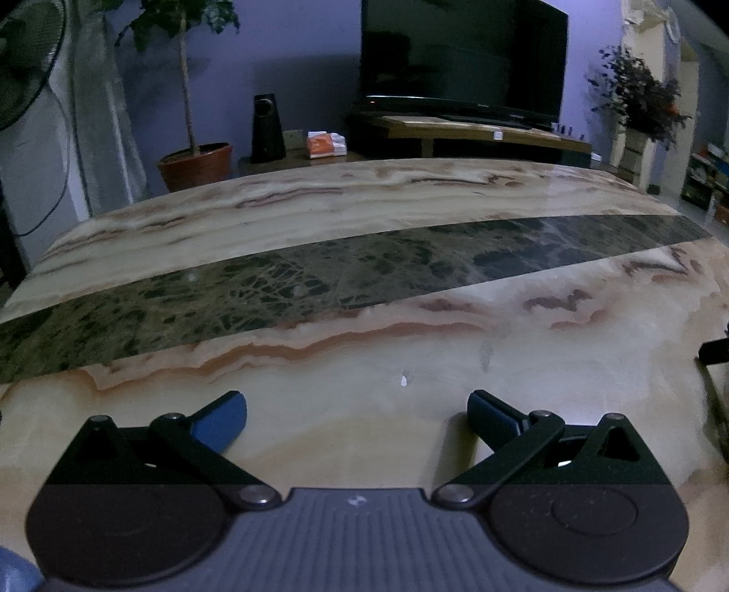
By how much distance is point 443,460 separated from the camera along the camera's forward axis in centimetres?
13.6

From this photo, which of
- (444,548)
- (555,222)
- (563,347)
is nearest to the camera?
(444,548)

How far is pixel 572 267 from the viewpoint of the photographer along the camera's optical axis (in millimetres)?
268

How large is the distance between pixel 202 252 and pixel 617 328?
0.358 metres

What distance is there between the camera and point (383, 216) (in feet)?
1.122

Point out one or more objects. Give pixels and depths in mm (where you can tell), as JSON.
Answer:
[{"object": "marble table", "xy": [365, 228], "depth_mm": 318}, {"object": "potted plant", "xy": [196, 164], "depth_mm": 830}, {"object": "television", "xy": [463, 59], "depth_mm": 1015}, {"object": "fan", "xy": [23, 59]}, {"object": "black speaker", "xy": [268, 130], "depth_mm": 1033}, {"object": "tissue pack", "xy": [326, 145], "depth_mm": 1076}]

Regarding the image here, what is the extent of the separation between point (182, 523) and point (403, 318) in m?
0.179

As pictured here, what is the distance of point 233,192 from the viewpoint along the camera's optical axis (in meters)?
0.428

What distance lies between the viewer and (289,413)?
0.513ft

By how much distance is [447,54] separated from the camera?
3.233 ft

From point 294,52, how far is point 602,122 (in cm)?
209.6

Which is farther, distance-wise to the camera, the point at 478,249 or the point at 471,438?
the point at 478,249

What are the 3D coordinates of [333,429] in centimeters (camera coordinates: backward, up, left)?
(-15.0, -5.3, 1.1)

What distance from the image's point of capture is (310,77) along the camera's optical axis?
44.54 inches

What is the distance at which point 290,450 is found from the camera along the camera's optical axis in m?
0.141

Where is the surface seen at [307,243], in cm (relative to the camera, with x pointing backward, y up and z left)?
(-29.4, 6.2, 4.5)

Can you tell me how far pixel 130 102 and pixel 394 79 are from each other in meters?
1.049

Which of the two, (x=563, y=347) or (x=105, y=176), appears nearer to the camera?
(x=563, y=347)
